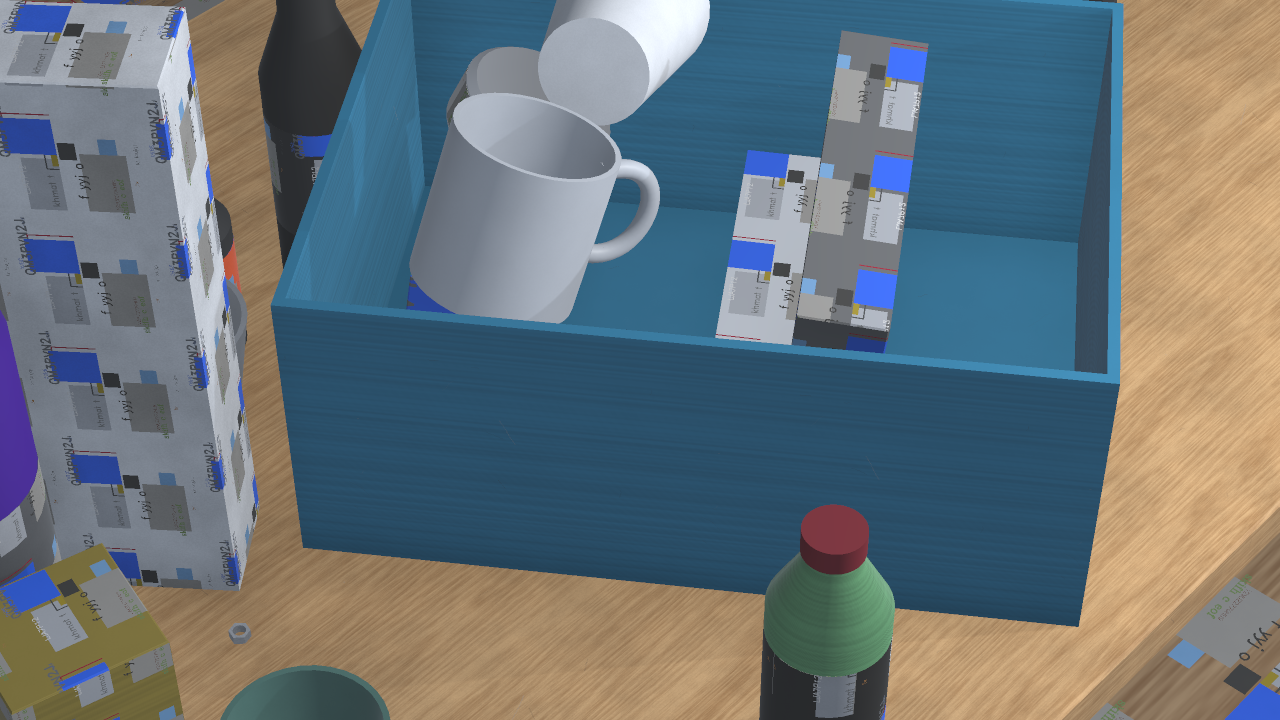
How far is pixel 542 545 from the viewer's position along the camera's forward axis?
1.34m

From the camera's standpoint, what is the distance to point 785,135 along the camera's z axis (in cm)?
150.9

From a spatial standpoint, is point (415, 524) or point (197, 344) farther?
point (415, 524)

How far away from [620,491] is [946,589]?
172mm

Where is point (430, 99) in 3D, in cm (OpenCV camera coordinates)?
(-12.2, -15.2, 152.7)

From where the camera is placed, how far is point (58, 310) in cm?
121.4

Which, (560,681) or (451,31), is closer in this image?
(560,681)

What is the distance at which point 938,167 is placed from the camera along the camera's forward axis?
150.9cm

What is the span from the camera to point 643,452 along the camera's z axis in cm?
128.1

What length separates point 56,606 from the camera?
1162 mm

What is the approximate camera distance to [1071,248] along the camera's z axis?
153.0cm

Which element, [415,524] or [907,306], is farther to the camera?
[907,306]

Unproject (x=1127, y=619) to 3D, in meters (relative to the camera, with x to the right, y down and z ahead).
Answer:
(0.246, 0.131, 1.327)

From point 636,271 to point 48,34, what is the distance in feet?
1.50

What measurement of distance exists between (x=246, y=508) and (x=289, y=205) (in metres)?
0.20

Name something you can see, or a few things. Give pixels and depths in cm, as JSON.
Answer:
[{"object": "bottle", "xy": [827, 626], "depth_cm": 116.1}, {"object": "nut", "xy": [237, 629], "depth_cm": 132.0}]

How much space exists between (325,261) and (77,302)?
0.16 metres

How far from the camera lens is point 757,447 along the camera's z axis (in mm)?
1267
